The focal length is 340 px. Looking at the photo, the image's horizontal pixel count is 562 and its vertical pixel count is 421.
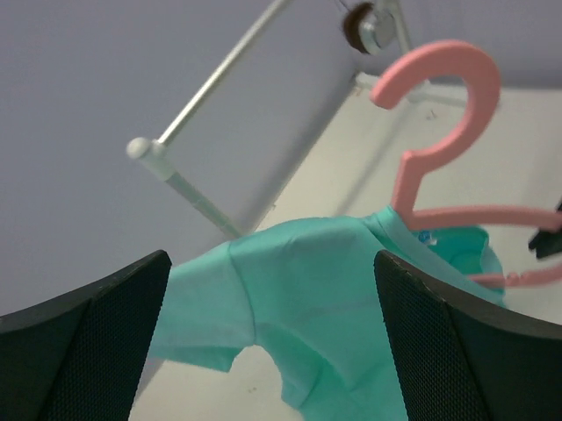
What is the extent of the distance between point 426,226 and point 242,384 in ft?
1.87

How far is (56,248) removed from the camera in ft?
1.99

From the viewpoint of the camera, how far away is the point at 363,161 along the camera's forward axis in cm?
81.6

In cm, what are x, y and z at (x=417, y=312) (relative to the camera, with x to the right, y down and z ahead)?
(4.1, 3.1, 10.6)

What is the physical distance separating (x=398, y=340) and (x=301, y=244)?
130 millimetres

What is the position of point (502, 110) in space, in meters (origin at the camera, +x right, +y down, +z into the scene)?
(0.451, -0.216, 0.706)

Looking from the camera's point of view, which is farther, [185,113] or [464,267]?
[185,113]

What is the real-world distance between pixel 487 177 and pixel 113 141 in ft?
2.30

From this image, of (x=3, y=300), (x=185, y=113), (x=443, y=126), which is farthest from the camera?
(x=443, y=126)

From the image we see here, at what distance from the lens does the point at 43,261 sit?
600 millimetres

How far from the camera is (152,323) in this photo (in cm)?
12.6

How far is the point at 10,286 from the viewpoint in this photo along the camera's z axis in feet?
1.89

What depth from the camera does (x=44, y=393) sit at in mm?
75

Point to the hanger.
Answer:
[481, 93]

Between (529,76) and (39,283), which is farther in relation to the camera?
(529,76)

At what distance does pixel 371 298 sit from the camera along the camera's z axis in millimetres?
295

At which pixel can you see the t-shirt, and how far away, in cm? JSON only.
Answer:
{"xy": [325, 299], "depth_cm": 28.3}

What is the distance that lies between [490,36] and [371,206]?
0.43 metres

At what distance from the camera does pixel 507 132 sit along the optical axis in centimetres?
67.8
